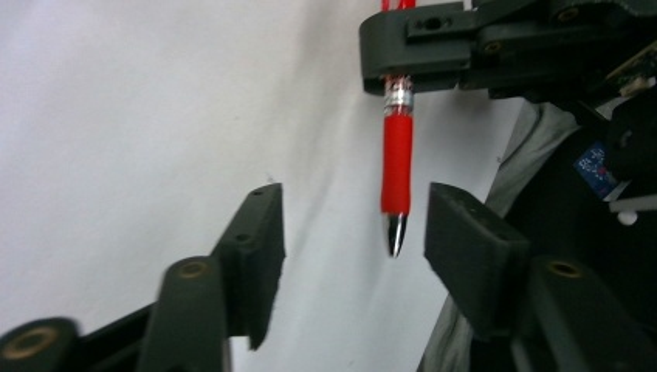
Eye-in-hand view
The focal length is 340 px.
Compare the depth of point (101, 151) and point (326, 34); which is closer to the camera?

Point (101, 151) is closer to the camera.

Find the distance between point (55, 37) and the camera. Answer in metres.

0.16 metres, roughly.

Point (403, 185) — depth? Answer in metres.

Close to 0.13 metres.

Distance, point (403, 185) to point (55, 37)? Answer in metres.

Roughly 0.18 metres.

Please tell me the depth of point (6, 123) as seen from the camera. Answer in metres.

Maybe 0.15 metres.

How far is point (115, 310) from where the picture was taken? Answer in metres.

I'd estimate 0.15 metres.

